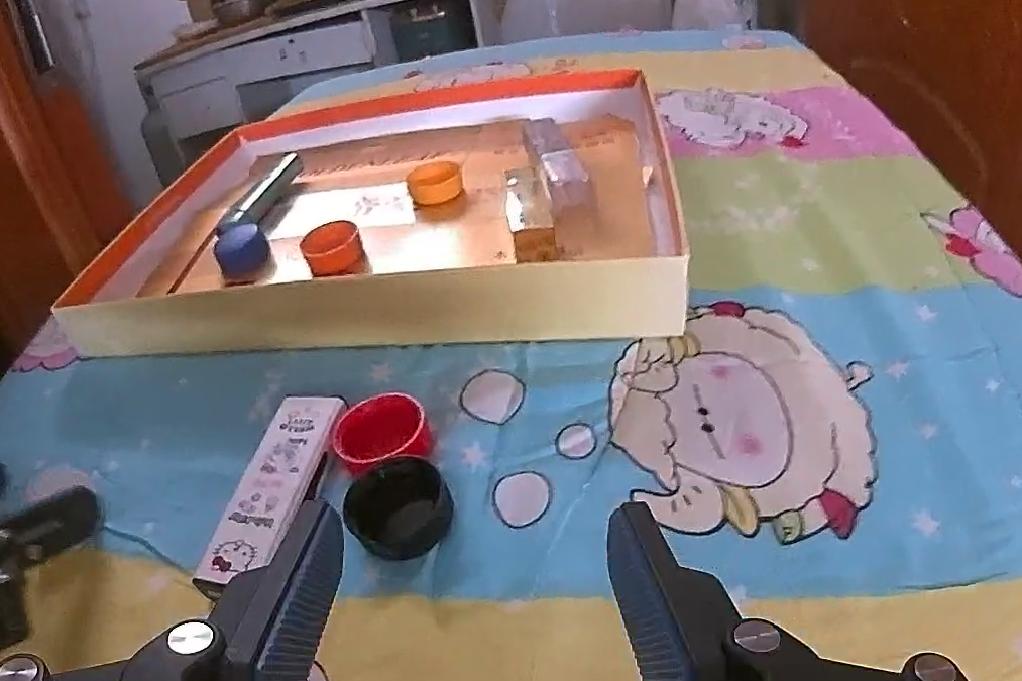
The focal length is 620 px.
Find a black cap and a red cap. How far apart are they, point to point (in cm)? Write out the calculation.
Black cap: pixel (396, 506), depth: about 17.5 cm
Red cap: pixel (383, 433), depth: about 19.7 cm
Offset in the image plane: about 2.0 cm
Depth offset = 19.7 - 17.5 = 2.2 cm
Distance = sqrt(offset in the image plane^2 + depth offset^2) = sqrt(2.0^2 + 2.2^2) = 3.0 cm
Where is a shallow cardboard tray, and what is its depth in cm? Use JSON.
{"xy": [391, 310], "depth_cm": 22.7}
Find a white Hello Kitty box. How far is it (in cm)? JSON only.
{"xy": [267, 496], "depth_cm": 17.9}
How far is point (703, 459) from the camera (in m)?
0.17
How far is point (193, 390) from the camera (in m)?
0.24
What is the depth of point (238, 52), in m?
1.71
